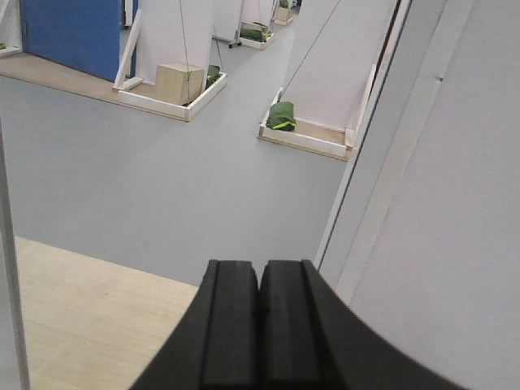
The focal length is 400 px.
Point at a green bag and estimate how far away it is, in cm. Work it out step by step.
Location: (280, 119)
Edges: (269, 113), (293, 117)
Size in pixels = √((293 − 269)² + (117 − 113)²) = 24 px
Real size ≈ 17.1 cm
Depth = focal length × real size ÷ size in pixels = 400 × 17.1 ÷ 24 = 285.0 cm
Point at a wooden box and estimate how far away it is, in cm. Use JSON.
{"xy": [174, 89], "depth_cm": 285.8}
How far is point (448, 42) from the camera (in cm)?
43.6
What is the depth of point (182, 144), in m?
2.480
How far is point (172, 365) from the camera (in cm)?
7.2
